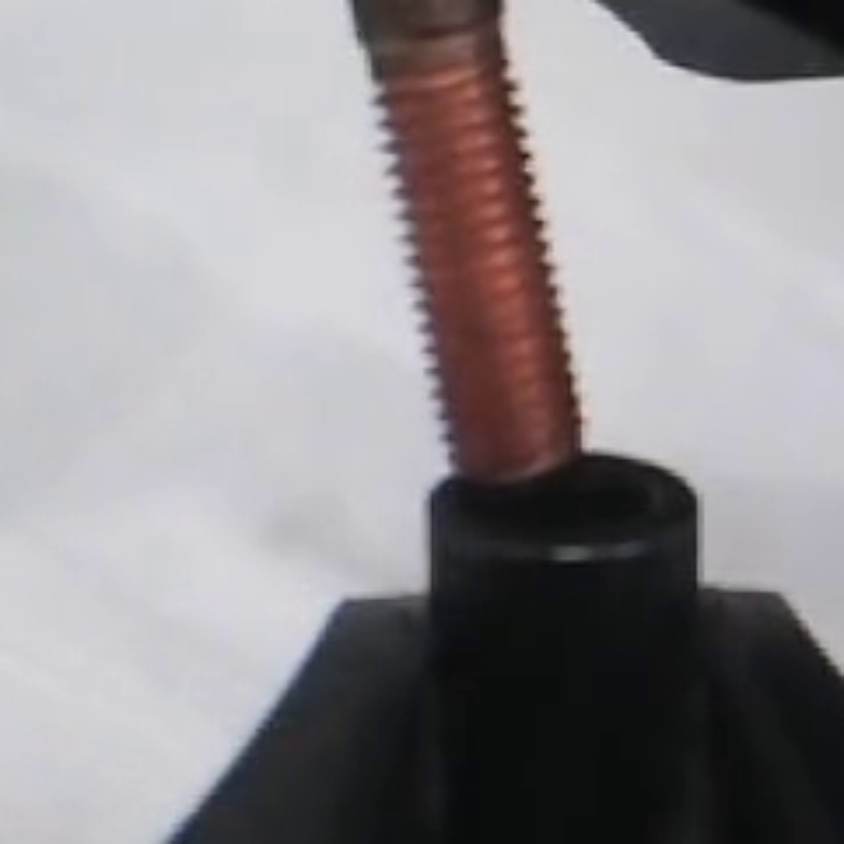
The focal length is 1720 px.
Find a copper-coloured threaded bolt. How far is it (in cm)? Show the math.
Pixel: (446, 85)
Edges: (438, 36), (524, 479)
Apparent size = √((524 - 438)² + (479 - 36)²) = 451 px
Real size ≈ 2.7 cm
Depth = focal length · real size / apparent size = 1720 · 2.7 / 451 = 10.3 cm
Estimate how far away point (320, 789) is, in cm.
8.8
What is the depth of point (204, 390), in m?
0.51
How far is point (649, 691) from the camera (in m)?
0.10
